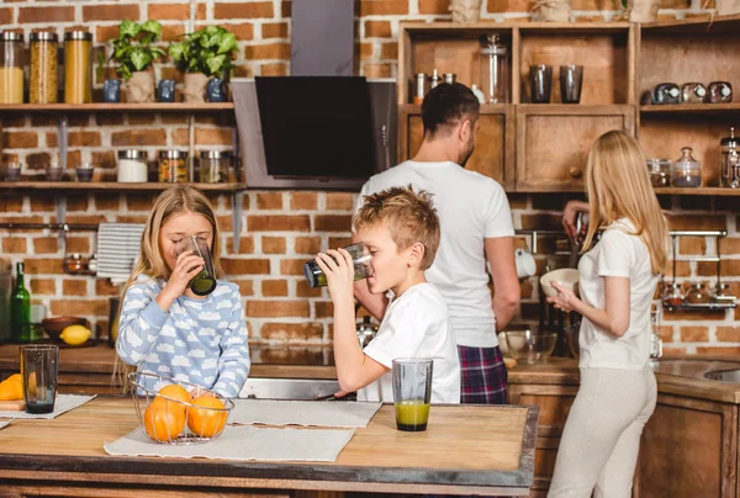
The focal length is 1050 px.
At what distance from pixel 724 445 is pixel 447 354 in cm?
123

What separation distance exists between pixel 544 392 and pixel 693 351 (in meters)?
0.73

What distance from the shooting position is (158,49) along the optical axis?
3838 millimetres

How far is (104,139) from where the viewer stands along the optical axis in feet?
13.3

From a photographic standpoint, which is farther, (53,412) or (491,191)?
(491,191)

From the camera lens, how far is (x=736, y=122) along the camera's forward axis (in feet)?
12.1

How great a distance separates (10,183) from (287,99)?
42.4 inches

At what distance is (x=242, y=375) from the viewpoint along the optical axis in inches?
97.1

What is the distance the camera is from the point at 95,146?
159 inches

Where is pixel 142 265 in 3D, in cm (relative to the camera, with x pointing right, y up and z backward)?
(-56, -4, -260)

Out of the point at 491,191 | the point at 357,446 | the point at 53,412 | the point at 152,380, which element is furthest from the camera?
the point at 491,191

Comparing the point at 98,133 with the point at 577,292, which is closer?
the point at 577,292

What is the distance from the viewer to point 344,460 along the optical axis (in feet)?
5.32

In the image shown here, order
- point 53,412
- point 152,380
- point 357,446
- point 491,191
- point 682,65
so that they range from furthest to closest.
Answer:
point 682,65, point 491,191, point 152,380, point 53,412, point 357,446

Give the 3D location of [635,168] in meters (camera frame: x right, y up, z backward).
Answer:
(0.77, 0.23, -3.03)

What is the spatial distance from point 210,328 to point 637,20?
6.29 feet

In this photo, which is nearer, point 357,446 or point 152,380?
point 357,446

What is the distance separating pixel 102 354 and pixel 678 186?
80.9 inches

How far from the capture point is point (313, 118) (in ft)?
12.0

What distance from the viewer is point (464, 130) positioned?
3119 mm

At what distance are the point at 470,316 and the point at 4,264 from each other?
75.2 inches

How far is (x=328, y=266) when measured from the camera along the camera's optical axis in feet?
6.71

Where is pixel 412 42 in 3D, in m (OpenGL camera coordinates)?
(0.15, 0.74, -3.75)
